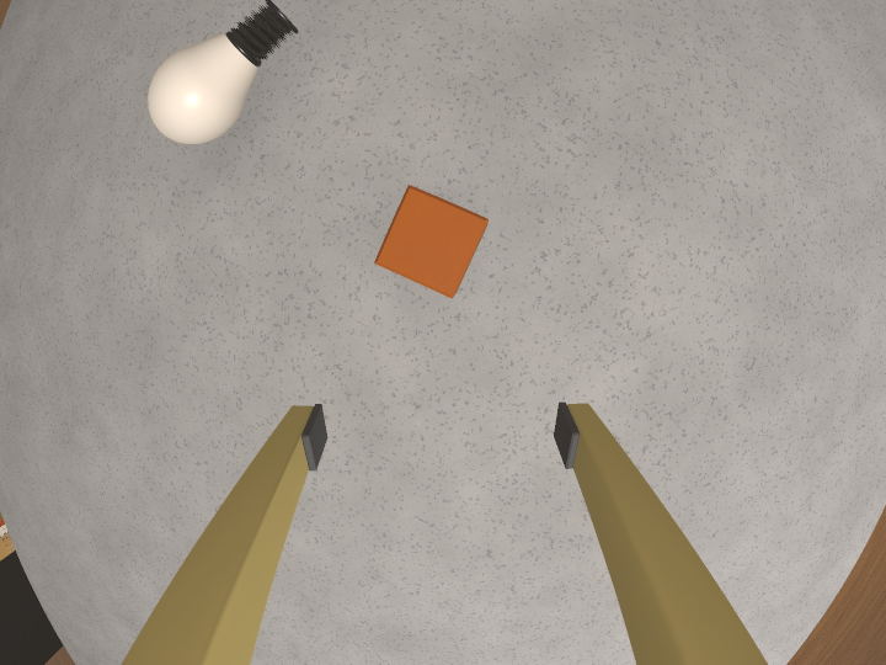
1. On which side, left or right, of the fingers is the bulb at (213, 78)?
left
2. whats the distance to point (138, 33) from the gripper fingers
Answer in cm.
Something like 30.6 centimeters.
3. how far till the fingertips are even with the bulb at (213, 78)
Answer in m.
Still 0.073 meters.
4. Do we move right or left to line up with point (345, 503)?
That's left.
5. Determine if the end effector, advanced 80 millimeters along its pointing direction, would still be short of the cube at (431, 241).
no
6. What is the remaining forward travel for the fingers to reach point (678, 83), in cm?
Point (678, 83) is 9.3 centimeters ahead.
